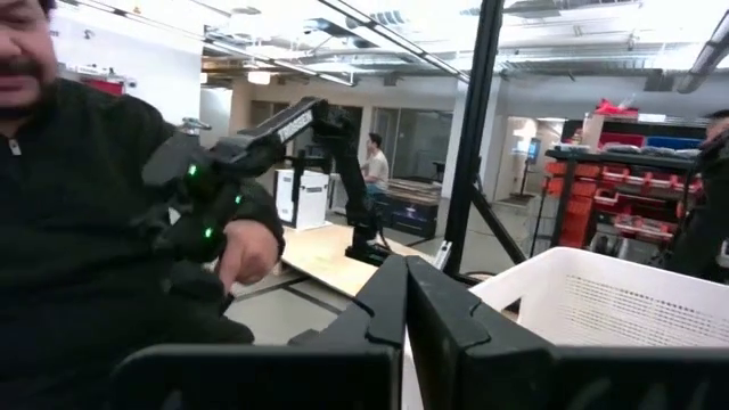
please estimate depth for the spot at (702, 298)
Maybe 31.2 cm.
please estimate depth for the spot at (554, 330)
Maybe 36.5 cm.
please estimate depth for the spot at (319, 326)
Maybe 211.3 cm.
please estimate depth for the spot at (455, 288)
Maybe 8.1 cm.
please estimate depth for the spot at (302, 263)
Maybe 271.1 cm.
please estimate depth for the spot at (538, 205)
Maybe 247.7 cm.
